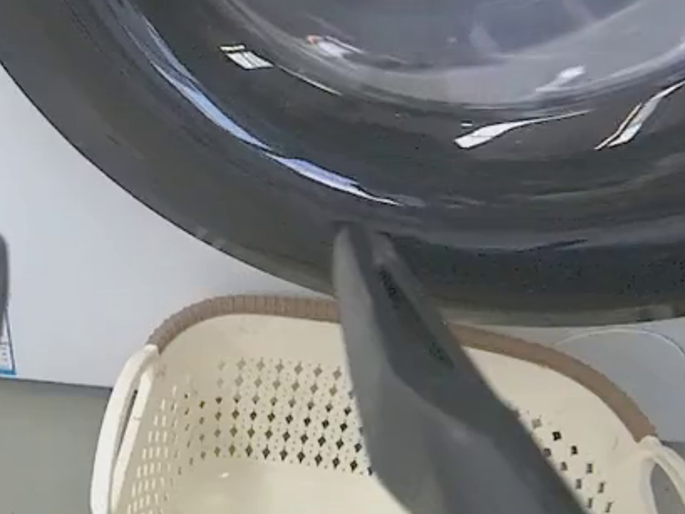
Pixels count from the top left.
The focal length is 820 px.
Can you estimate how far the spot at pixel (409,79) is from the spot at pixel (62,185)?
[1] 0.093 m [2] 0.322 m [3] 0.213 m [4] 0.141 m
3
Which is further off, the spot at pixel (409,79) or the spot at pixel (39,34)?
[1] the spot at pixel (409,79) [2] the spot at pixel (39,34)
1
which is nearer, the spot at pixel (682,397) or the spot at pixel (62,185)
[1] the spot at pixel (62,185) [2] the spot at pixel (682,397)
1
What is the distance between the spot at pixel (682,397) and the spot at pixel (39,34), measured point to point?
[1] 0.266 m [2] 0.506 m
2
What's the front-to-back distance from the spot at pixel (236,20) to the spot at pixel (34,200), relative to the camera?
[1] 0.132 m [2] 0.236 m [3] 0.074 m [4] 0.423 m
3
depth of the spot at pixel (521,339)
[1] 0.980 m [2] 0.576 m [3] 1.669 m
2
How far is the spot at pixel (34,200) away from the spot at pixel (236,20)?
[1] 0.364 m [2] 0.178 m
2
